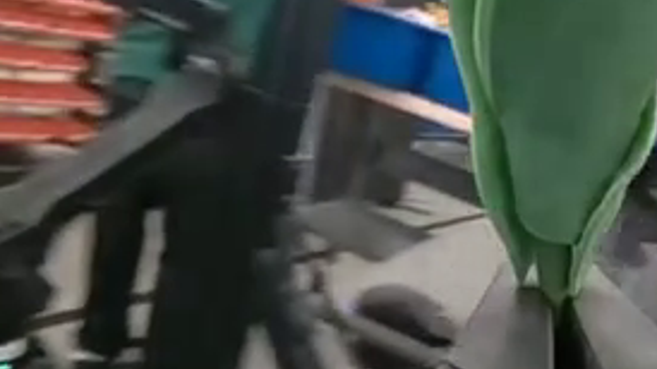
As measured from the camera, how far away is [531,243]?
98 mm

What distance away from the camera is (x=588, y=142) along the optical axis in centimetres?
9.0

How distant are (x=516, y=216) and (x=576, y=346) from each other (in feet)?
0.073

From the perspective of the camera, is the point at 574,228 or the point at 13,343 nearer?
the point at 574,228

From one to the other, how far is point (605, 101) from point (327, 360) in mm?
406

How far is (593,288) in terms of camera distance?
0.090 m

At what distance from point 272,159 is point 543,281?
37.3cm

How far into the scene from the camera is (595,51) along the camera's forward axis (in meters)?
0.085

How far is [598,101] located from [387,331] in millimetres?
771

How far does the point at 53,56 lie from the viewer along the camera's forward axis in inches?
147.38

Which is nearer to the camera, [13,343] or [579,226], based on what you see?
[579,226]

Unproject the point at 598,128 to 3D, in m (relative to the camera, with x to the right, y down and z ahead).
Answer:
(0.032, -0.007, 0.089)

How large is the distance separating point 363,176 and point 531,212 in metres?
3.156

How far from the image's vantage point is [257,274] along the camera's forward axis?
47.3 centimetres

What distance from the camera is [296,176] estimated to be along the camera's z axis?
47.0cm

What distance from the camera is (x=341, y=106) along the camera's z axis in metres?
3.318

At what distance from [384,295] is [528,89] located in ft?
2.564

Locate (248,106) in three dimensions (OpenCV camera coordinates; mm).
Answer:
(-44, -45, 463)

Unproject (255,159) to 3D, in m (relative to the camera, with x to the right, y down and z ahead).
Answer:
(-0.040, -0.015, 0.465)

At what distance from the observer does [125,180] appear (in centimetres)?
70.1
